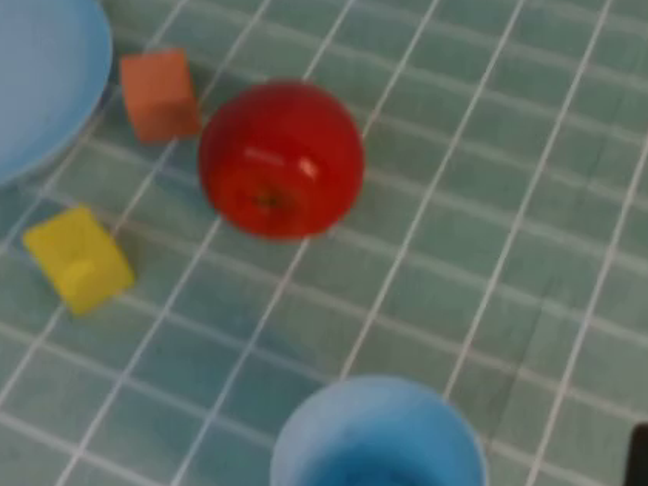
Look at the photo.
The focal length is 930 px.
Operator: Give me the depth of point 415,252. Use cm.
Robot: 47.8 cm
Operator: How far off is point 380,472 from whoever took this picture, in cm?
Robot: 42.0 cm
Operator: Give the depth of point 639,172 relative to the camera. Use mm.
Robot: 498 mm
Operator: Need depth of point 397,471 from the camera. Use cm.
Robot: 41.8 cm
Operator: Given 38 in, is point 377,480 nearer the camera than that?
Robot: yes
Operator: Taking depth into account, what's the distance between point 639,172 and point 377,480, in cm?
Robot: 21.8 cm
